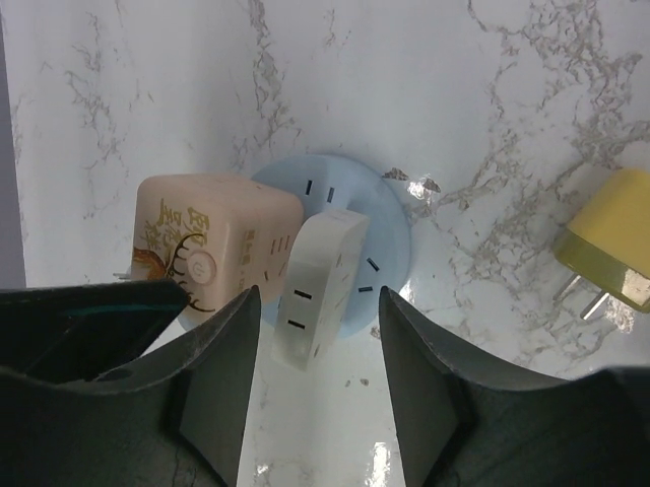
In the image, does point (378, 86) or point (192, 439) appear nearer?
point (192, 439)

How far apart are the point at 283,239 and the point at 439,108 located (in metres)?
0.101

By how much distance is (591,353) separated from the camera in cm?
18.7

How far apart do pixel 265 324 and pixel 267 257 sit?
9.9cm

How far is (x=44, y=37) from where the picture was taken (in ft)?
1.010

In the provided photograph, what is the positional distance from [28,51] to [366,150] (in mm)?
300

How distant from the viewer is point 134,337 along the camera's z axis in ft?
0.472

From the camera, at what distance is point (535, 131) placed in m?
0.181

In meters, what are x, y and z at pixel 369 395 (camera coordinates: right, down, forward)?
(0.028, 0.092, 0.242)

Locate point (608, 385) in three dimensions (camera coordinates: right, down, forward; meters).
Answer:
(0.025, 0.012, 0.034)

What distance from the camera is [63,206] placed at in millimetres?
334

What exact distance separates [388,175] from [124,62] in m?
0.208

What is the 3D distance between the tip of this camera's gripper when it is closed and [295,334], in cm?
1.7

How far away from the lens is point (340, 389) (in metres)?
0.250

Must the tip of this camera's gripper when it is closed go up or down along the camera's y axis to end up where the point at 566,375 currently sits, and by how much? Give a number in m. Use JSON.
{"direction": "down", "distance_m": 0.044}

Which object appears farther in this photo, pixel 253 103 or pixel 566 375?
pixel 253 103

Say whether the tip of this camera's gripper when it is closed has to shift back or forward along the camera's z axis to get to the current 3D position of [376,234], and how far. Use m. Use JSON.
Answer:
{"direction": "forward", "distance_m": 0.044}

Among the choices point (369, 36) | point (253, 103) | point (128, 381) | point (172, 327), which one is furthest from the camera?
point (172, 327)

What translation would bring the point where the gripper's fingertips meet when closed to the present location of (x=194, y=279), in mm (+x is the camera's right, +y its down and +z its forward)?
(-51, -6, 15)

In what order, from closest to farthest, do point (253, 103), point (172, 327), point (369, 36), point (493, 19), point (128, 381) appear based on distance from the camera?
point (128, 381) → point (493, 19) → point (369, 36) → point (253, 103) → point (172, 327)

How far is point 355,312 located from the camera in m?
0.215

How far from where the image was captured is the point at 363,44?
0.206 metres

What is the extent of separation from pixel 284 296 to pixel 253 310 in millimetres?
19

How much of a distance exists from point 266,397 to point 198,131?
0.187 m

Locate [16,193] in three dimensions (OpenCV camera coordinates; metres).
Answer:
(-0.281, -0.047, 0.360)

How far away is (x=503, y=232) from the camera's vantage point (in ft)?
0.638

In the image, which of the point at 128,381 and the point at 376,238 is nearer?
the point at 128,381
